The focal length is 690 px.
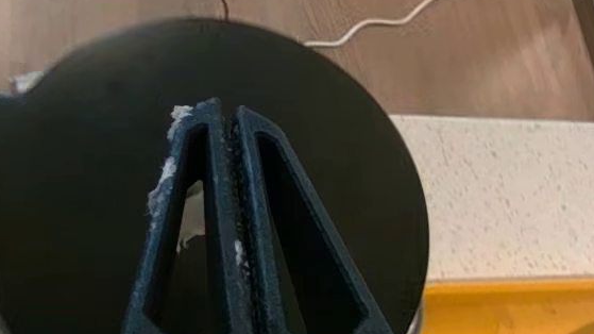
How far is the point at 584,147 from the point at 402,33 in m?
1.080

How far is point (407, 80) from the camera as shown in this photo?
5.012 ft

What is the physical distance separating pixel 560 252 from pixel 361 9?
1.155 m

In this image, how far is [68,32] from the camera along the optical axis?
4.183 ft

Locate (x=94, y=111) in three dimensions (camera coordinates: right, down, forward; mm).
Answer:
(-57, -16, 185)

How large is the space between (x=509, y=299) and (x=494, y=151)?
10.5 cm

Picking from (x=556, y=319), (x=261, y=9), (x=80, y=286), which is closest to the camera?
(x=80, y=286)

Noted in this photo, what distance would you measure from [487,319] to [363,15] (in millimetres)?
1201

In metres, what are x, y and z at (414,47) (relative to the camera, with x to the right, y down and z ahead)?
(0.246, -0.265, 1.577)

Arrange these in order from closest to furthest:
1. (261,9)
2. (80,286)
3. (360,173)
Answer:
(80,286) → (360,173) → (261,9)

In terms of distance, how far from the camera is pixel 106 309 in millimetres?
171

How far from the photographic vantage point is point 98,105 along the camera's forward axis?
0.609 feet

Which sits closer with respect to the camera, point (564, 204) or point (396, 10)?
point (564, 204)

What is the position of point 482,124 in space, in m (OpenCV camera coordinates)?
(0.124, -0.030, 0.507)

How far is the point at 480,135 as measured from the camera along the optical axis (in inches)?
19.80

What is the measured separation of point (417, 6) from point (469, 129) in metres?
1.188

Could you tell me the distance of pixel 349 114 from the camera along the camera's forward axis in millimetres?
210

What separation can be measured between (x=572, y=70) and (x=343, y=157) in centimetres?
165.5

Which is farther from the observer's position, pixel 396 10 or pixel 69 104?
pixel 396 10

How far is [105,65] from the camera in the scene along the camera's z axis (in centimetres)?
19.1

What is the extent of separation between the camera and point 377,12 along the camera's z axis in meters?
1.584

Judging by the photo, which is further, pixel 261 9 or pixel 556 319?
pixel 261 9

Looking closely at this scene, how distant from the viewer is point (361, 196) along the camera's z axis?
20.2cm
